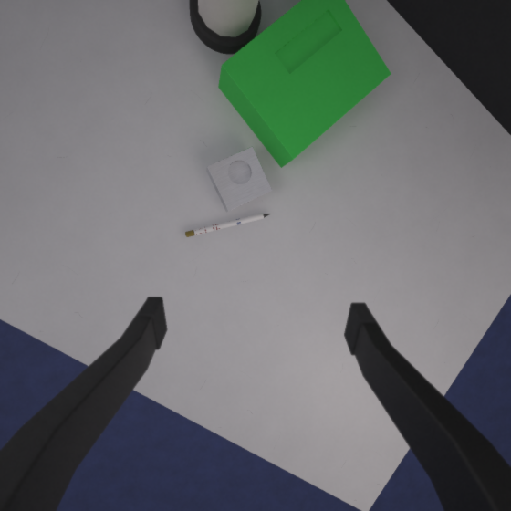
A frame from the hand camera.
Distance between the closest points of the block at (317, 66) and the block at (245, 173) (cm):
2
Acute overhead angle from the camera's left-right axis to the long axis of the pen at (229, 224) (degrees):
14
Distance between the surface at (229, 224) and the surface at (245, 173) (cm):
7
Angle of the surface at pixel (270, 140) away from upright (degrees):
0
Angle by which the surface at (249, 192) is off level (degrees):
0
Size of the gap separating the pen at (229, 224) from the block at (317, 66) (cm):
7
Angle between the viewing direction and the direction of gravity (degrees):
13
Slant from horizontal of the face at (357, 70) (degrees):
0
